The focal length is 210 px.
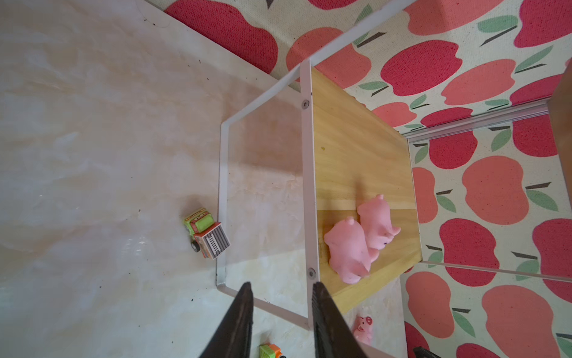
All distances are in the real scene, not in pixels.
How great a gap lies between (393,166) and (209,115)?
27.5 cm

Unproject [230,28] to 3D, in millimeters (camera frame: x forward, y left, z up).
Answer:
(299, 83, 210)

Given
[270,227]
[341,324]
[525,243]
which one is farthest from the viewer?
[525,243]

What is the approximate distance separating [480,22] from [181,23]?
17.92 inches

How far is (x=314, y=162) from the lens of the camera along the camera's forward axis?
164 millimetres

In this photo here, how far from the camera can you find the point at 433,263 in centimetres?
70.8

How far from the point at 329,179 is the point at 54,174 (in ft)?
0.769

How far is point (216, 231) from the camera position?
0.232 meters

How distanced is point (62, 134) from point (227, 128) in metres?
0.166

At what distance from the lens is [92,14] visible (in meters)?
0.201

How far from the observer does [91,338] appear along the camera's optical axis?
0.587ft

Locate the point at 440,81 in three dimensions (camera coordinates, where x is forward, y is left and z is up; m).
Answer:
(0.476, -0.359, 0.211)

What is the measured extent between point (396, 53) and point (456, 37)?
9.6 cm

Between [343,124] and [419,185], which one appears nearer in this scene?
[343,124]

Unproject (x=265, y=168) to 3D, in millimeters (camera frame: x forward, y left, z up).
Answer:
(341, 35, 17)

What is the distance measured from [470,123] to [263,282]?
76.5 cm

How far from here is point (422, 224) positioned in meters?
0.738

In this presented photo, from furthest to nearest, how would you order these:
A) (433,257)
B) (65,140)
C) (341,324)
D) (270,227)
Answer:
1. (433,257)
2. (270,227)
3. (65,140)
4. (341,324)

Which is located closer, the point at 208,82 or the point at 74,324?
the point at 74,324

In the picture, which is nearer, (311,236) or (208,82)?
(311,236)

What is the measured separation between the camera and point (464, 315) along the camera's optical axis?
64.7 centimetres

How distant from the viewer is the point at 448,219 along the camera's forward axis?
690 mm

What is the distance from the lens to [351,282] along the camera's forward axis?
0.523ft
